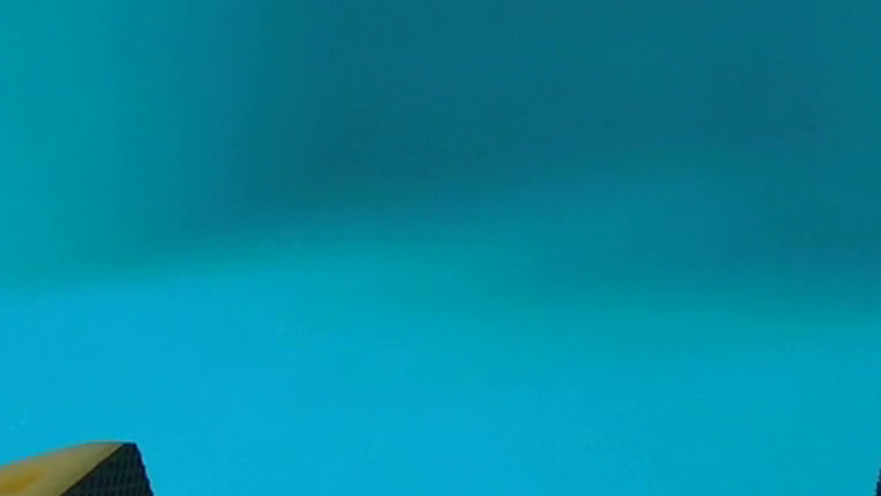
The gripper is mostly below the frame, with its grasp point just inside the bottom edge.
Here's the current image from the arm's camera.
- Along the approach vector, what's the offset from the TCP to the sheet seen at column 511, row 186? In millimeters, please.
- About 49 mm
